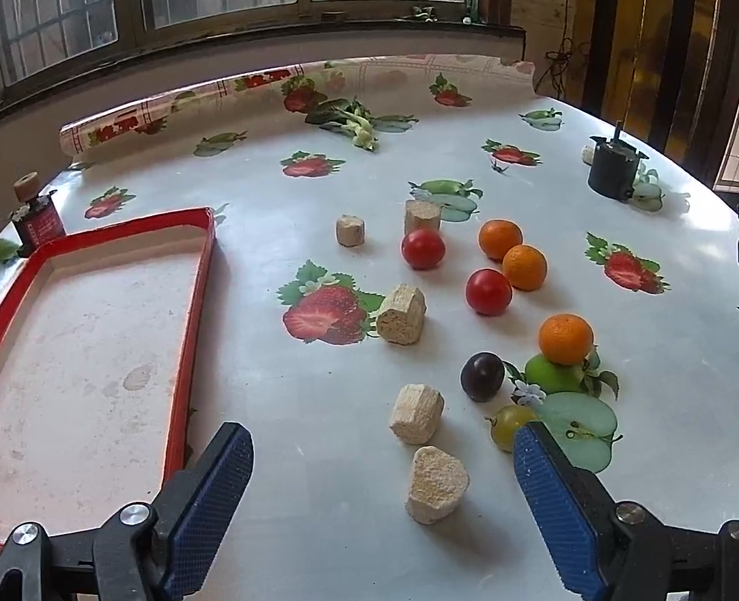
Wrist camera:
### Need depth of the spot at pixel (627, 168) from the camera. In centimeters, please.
40.6 cm

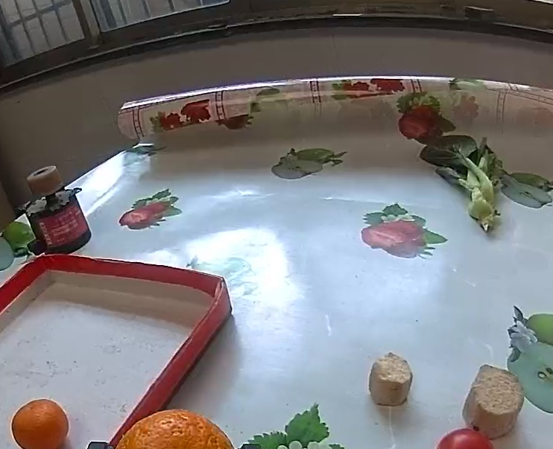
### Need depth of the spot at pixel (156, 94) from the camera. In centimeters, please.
156.5 cm

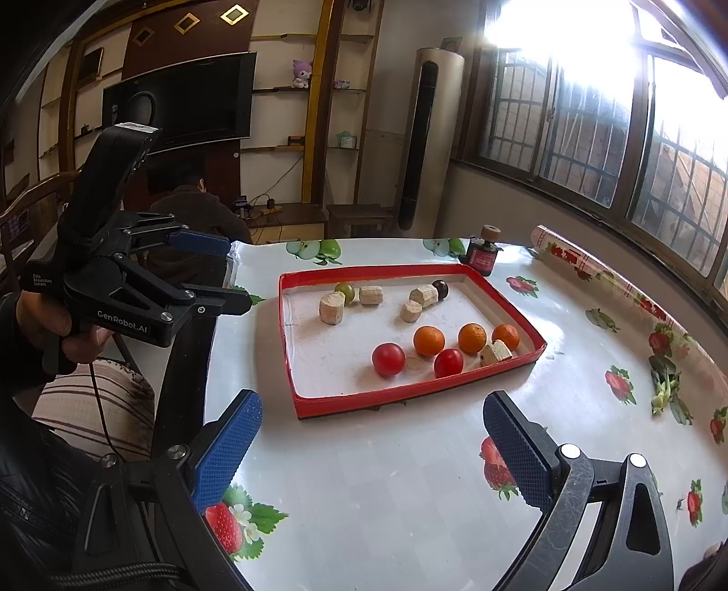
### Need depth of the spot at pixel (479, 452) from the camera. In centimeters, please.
21.4 cm

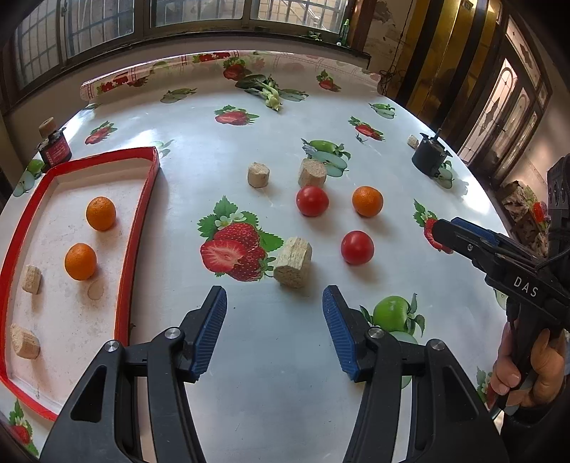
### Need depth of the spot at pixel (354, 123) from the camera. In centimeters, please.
39.7 cm

